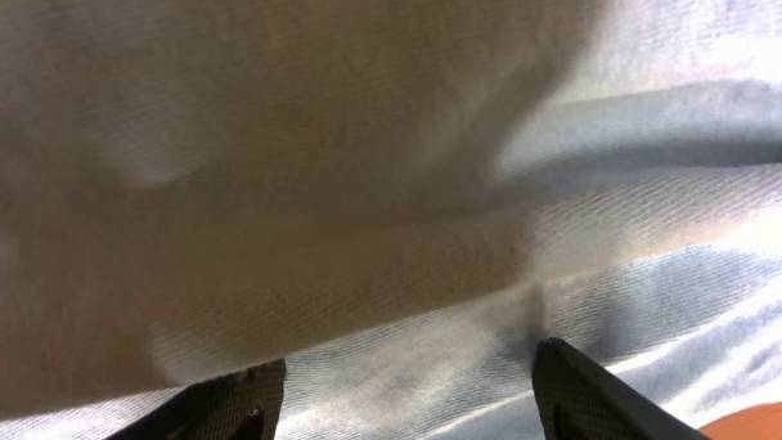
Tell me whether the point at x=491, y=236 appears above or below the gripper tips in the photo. above
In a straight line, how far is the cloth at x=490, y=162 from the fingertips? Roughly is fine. 5cm
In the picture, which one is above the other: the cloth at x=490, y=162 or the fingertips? the cloth at x=490, y=162
